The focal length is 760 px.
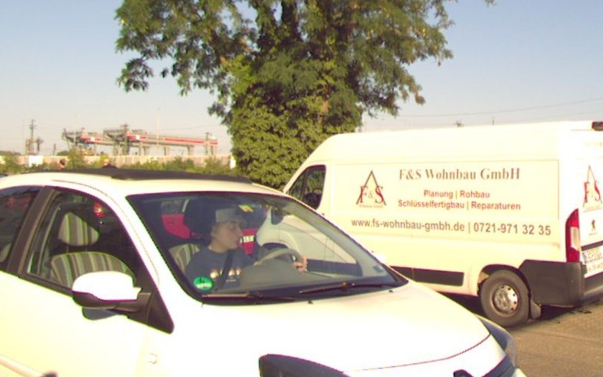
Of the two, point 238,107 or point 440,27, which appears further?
point 440,27

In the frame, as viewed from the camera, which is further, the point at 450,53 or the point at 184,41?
the point at 184,41

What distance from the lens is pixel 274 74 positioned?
66.4 feet

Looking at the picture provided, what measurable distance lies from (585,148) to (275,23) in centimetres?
1383

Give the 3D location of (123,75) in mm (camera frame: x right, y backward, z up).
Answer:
(-5105, -22275, 3182)

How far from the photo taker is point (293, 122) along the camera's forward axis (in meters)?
21.6

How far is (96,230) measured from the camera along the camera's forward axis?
4.28 m

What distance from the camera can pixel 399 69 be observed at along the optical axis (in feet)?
67.1

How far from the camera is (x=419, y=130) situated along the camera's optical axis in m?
10.4

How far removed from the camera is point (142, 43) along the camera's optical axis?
21746 mm

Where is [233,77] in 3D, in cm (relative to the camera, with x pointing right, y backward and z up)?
(-190, -2165, 308)

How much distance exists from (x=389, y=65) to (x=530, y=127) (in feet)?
39.8

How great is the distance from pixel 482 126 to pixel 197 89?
14927 millimetres

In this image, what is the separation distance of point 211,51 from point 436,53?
22.2 ft

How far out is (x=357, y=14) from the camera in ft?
66.5

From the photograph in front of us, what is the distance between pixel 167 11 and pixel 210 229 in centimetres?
1872

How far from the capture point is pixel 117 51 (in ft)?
74.8

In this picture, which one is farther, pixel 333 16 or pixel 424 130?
pixel 333 16

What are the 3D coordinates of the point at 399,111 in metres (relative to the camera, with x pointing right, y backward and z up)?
(3.32, -25.55, 2.54)

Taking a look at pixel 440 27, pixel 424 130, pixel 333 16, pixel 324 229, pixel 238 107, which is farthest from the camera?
pixel 440 27

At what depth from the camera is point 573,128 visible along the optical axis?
8556 mm

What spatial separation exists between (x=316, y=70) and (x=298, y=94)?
1.07 metres

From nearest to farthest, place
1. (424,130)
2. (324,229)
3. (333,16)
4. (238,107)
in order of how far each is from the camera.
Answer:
(324,229) < (424,130) < (333,16) < (238,107)
